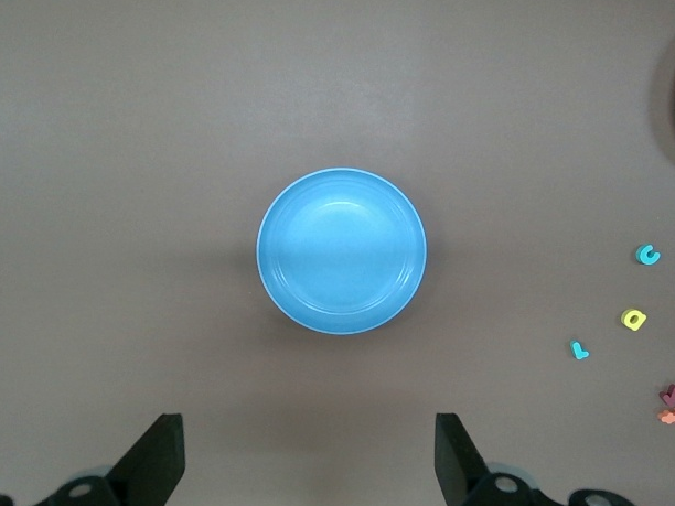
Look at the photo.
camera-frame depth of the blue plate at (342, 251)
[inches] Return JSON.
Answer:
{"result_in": 20.4}
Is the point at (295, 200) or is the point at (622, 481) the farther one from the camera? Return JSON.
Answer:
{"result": "point at (622, 481)"}
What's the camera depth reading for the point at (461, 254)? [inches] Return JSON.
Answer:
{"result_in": 20.7}
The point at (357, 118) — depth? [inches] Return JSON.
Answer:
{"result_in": 19.4}
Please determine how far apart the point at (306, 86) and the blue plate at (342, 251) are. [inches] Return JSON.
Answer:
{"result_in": 7.6}
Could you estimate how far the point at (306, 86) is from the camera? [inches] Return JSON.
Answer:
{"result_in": 19.1}
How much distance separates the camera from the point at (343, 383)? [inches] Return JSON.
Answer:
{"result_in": 21.8}
